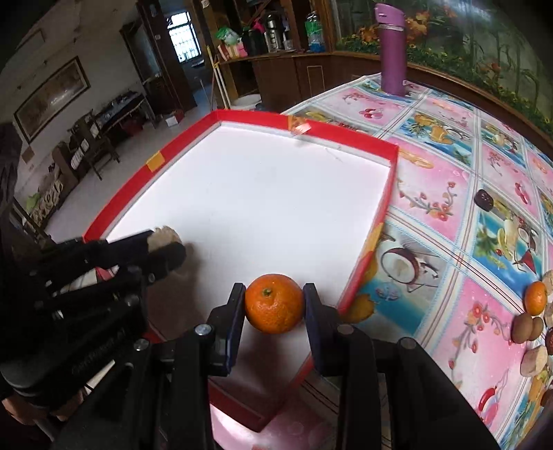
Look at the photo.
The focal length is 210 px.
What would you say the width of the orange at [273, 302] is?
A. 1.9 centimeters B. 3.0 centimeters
B.
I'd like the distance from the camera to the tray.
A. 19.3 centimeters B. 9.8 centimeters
A.
